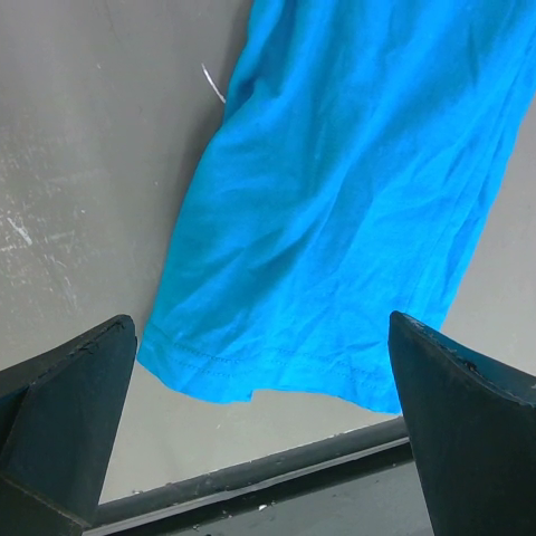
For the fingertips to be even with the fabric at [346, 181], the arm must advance 7.7 cm.
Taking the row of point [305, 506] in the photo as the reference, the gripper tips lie above it.
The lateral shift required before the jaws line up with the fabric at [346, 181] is 3.9 cm right.
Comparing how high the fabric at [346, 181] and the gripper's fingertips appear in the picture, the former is higher.
